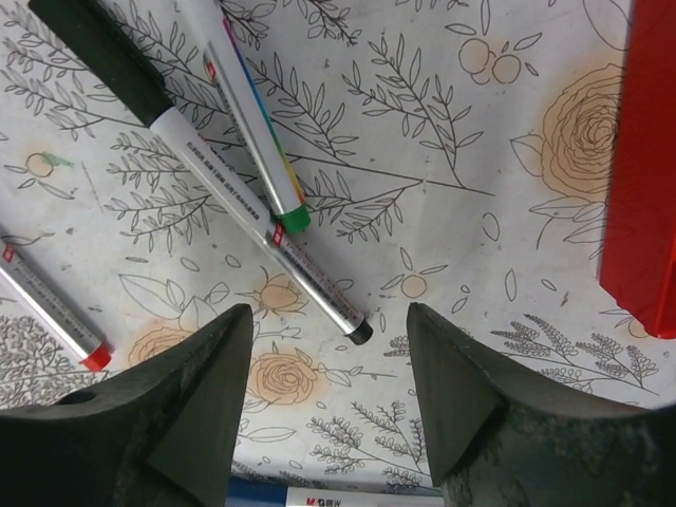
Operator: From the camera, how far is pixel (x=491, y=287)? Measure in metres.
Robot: 0.165 m
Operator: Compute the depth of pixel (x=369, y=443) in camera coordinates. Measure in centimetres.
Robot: 19.6 cm
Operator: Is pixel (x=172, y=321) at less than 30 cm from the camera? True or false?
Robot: true
